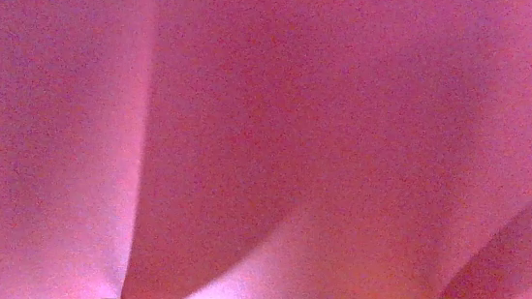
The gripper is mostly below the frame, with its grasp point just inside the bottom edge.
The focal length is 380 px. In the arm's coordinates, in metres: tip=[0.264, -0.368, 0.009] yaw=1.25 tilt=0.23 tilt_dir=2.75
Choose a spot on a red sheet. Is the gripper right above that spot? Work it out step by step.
Red sheet: at (332, 133)
Spot straight below the gripper: (275, 295)
Error right in the image ≈ 0.011 m
Error up in the image ≈ 0.042 m
Image right, in the arm's axes = (cos(yaw), sin(yaw)) = (cos(1.25), sin(1.25)) = (0.315, 0.949)
Image up, in the arm's axes = (-sin(yaw), cos(yaw)) = (-0.949, 0.315)
Move = error right × image right + error up × image up = 0.011 × (0.315, 0.949) + 0.042 × (-0.949, 0.315) = (-0.036, 0.024) m
New position = tip + move = (0.264, -0.368) + (-0.036, 0.024) = (0.228, -0.344) m
Distance to move = √((-0.036)² + 0.024²) = 0.043 m
Lined up (within 0.02 m)? 0.043 ≥ 0.02, so no
